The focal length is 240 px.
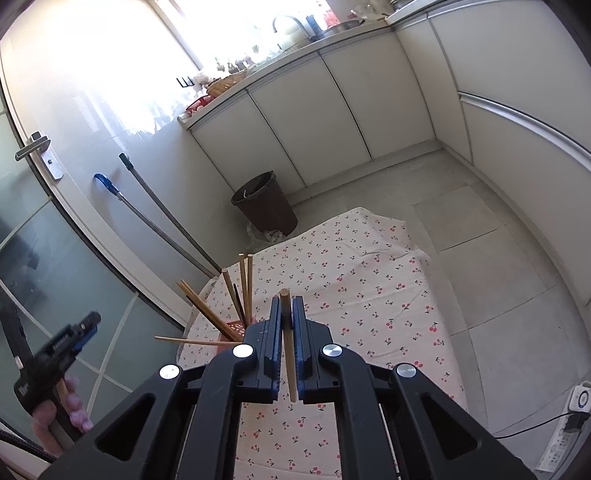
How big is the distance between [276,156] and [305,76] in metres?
0.464

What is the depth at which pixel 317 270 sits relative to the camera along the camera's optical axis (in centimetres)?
52.7

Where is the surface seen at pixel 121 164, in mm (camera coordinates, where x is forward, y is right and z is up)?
(684, -656, 292)

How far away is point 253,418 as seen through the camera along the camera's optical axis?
326mm

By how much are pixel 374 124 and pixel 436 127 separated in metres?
0.346

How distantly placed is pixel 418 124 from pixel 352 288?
3.470ft

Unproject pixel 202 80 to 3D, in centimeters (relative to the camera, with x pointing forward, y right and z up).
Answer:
(135.4, -66.8, 118.6)

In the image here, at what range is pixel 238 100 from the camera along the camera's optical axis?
3.375 feet

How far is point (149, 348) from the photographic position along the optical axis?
50.0 cm

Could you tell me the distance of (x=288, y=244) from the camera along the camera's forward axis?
0.662m

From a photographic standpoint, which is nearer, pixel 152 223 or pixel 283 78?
pixel 152 223

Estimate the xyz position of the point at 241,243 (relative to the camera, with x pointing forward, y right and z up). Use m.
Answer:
(1.276, -0.293, -0.016)

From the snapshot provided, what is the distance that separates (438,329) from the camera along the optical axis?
0.299 metres

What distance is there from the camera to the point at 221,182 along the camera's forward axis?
1.288 meters

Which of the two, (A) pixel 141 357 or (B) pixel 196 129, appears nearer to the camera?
(A) pixel 141 357

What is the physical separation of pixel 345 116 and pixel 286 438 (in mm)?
1237

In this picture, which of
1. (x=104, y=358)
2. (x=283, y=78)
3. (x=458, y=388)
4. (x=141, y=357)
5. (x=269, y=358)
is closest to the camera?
(x=269, y=358)

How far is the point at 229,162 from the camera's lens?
1256 mm

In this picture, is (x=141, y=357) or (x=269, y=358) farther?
(x=141, y=357)

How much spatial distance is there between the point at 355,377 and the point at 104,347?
0.600 meters

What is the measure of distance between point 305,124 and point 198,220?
2.301ft

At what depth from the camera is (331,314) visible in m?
0.430

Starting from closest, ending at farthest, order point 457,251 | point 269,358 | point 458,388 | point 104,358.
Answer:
1. point 269,358
2. point 458,388
3. point 104,358
4. point 457,251
